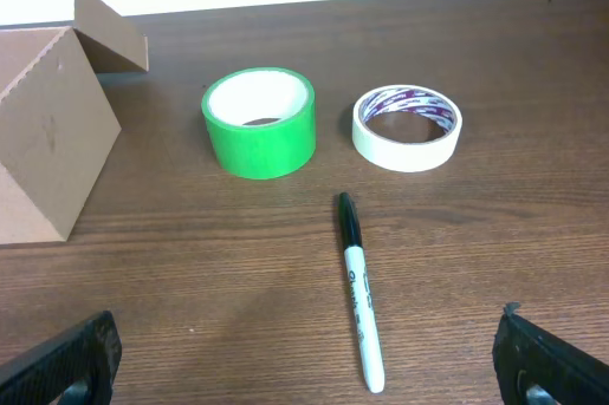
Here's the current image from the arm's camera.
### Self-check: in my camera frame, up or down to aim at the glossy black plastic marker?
down

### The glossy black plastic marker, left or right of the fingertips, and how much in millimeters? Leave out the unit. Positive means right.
+34

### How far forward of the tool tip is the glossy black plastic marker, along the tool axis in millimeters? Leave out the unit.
74

